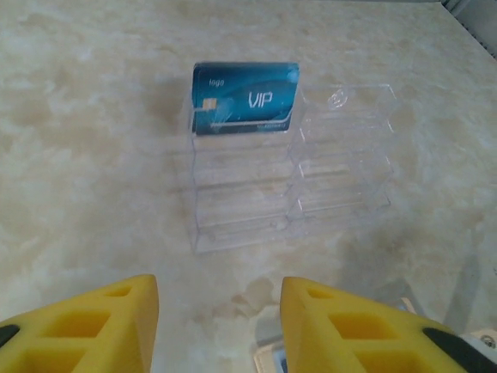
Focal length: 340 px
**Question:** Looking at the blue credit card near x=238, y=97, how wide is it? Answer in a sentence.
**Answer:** My estimate is 5.8 cm.

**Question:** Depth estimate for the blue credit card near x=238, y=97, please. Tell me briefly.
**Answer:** Roughly 27.1 cm from the viewpoint.

